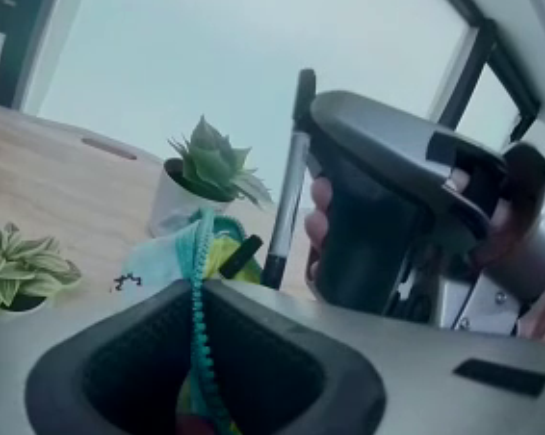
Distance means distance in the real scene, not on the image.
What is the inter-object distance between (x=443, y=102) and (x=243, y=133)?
3.212 ft

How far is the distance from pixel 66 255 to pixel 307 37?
3.180ft

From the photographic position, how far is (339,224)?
0.546ft

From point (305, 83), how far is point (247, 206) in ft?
1.583

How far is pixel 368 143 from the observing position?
13.8 centimetres

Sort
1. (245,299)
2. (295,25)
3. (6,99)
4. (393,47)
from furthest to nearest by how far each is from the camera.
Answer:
(393,47)
(295,25)
(6,99)
(245,299)

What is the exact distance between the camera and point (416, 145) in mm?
135

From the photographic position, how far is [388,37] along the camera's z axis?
100.4cm

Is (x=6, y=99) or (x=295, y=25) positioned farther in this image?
(x=295, y=25)

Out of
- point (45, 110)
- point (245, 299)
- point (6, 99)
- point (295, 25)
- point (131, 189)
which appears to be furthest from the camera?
point (295, 25)

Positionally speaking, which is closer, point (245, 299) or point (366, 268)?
point (245, 299)

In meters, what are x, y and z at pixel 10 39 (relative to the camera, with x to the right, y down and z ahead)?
(-0.684, -0.451, 0.465)

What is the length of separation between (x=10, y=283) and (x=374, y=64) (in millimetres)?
1241

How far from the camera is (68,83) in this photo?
0.674m

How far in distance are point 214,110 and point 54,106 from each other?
53.9 centimetres

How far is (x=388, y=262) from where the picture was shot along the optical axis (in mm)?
159

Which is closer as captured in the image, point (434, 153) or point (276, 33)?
point (434, 153)

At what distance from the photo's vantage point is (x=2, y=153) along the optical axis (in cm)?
30.2

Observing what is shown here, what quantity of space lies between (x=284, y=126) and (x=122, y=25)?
0.658 meters

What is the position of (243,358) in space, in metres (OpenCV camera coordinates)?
(-0.007, 0.044, 0.090)

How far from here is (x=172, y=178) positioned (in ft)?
1.141

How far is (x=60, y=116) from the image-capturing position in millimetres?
720

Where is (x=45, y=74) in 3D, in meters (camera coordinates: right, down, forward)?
(-0.675, -0.413, 0.621)
